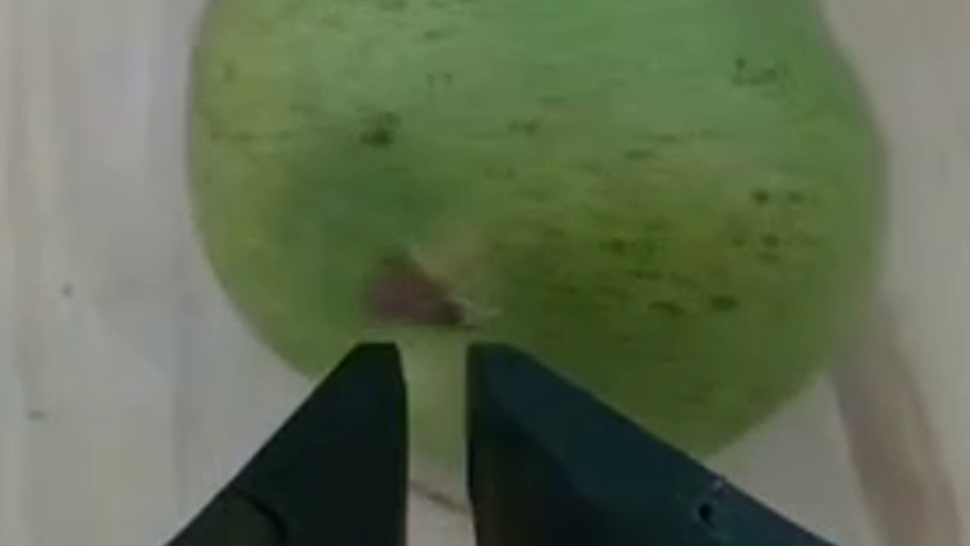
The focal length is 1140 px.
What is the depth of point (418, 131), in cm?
11.0
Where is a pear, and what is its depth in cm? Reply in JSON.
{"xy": [534, 138], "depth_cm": 10.8}
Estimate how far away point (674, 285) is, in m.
0.107
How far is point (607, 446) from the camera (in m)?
0.081
